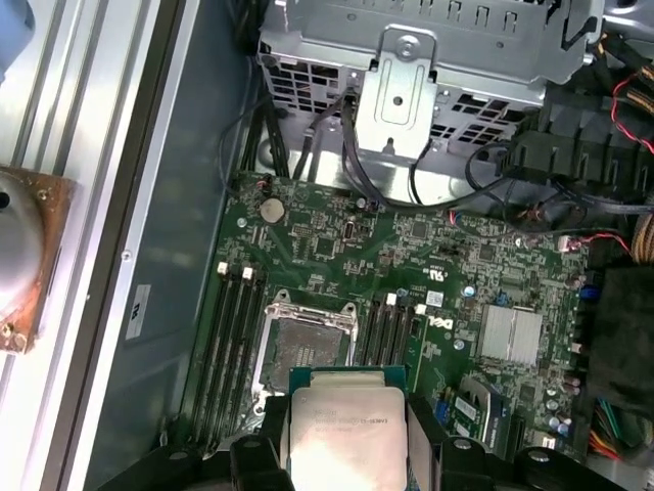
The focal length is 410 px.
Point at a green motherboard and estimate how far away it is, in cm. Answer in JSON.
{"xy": [325, 278], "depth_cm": 33.5}
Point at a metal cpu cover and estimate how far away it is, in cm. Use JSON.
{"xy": [282, 311], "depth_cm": 32.7}
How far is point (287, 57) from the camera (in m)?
0.269
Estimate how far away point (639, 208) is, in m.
0.252
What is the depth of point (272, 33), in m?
0.269
